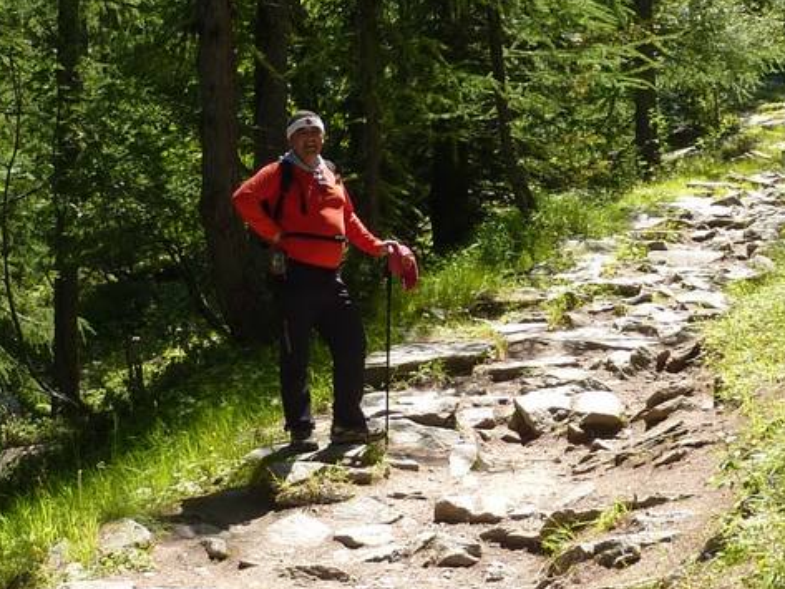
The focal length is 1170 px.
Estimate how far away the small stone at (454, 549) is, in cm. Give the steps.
Edges: (419, 548), (481, 557)
Real size ~ 34.6 cm
Size in the image = sqrt((481 - 419)**2 + (557 - 548)**2) = 63 px
Depth = focal length * real size / size in the image = 1170 * 34.6 / 63 = 642.6 cm
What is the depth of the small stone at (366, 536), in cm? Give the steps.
Edges: (332, 539), (392, 532)
Real size ~ 34.3 cm
Size in the image = sqrt((392 - 332)**2 + (539 - 532)**2) = 60 px
Depth = focal length * real size / size in the image = 1170 * 34.3 / 60 = 668.9 cm
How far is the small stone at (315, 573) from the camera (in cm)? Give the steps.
Edges: (287, 570), (349, 574)
Real size ~ 33.4 cm
Size in the image = sqrt((349 - 287)**2 + (574 - 570)**2) = 62 px
Depth = focal length * real size / size in the image = 1170 * 33.4 / 62 = 630.3 cm
